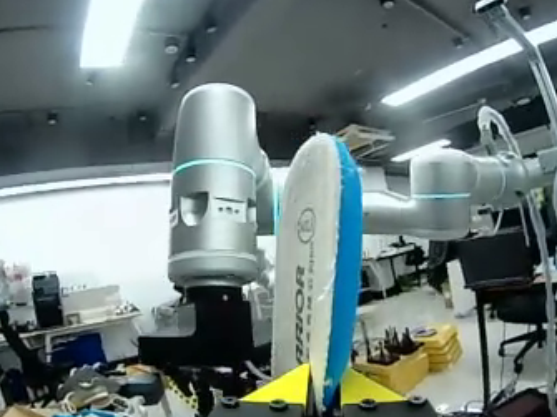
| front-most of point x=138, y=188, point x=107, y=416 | point x=107, y=416 |
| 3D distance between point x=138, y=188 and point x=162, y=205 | 1.4 ft |
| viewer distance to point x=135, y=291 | 14.2 ft |
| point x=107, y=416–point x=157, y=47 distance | 10.6 ft |
